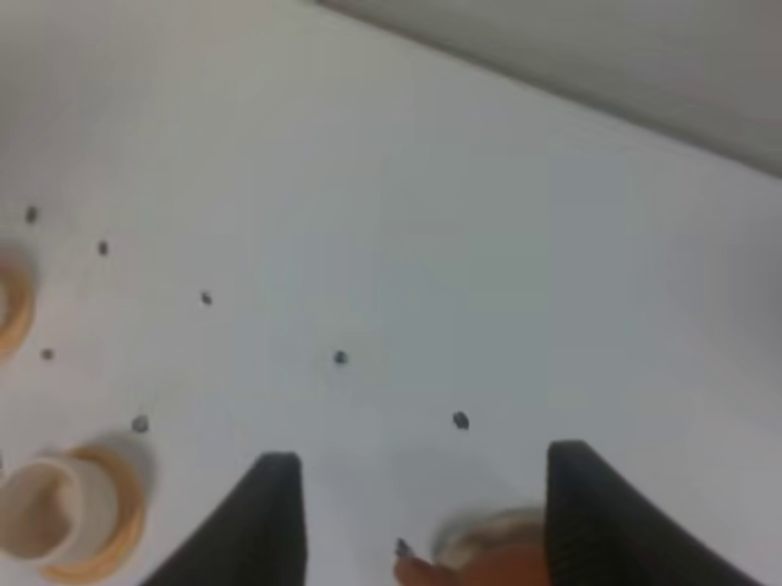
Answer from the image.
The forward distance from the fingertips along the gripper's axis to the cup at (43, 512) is 24.2 centimetres.
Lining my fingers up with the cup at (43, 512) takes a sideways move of 19.8 centimetres to the left.
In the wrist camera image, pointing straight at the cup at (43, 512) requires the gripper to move down.
